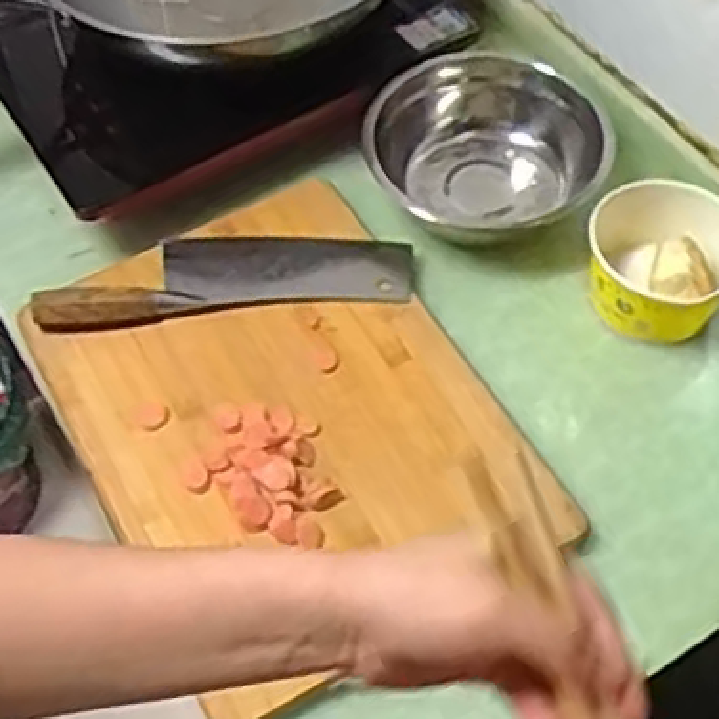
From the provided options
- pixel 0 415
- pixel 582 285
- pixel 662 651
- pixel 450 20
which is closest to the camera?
pixel 662 651

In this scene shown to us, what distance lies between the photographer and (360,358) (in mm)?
829

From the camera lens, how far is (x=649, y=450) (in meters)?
0.804

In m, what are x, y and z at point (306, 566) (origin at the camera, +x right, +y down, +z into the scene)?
(-0.019, 0.076, 0.415)

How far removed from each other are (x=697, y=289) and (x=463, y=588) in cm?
49.6

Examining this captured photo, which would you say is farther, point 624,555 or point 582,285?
point 582,285

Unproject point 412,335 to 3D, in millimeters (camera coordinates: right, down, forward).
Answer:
(39, -18, 840)

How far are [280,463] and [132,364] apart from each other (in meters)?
0.155

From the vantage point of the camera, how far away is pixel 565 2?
3.470 ft

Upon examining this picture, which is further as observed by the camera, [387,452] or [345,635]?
[387,452]

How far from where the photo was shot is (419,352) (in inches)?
32.79

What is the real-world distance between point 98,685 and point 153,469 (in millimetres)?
355

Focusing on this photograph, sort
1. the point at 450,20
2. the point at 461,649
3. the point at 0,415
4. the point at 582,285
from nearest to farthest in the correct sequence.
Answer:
the point at 461,649
the point at 582,285
the point at 450,20
the point at 0,415

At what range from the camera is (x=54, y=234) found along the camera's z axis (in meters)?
0.958

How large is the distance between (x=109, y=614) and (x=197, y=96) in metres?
0.660

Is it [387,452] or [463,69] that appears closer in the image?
[387,452]

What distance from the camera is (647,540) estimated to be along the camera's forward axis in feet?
2.498

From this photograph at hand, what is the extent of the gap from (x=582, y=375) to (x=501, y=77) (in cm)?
27.2

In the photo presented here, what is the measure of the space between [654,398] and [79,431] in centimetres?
42.1

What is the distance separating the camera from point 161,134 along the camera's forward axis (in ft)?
3.402

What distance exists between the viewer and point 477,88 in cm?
94.9

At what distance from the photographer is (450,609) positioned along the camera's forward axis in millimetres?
394

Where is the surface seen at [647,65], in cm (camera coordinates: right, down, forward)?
(28.1, -28.7, 109.2)
